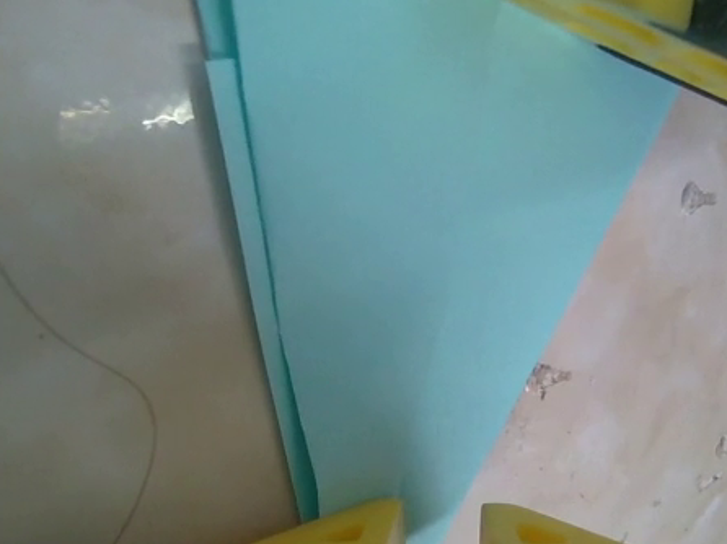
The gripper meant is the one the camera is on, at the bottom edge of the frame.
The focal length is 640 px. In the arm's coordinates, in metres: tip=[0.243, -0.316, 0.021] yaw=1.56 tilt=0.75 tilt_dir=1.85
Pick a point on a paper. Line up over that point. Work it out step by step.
Paper: at (414, 227)
Where the gripper would land: (412, 512)
Error right in the image: about 0.001 m
Error up in the image: about 0.044 m
Image right, in the arm's axes = (cos(yaw), sin(yaw)) = (cos(1.56), sin(1.56)) = (0.011, 1.000)
Image up, in the arm's axes = (-sin(yaw), cos(yaw)) = (-1.000, 0.011)
Move = error right * image right + error up * image up = 0.001 * (0.011, 1.000) + 0.044 * (-1.000, 0.011) = (-0.044, 0.001) m
New position = tip + move = (0.243, -0.316) + (-0.044, 0.001) = (0.199, -0.315) m
Length of the move = sqrt((-0.044)^2 + 0.001^2) = 0.044 m
Already lined up (within 0.02 m)? 0.044 >= 0.02, so no
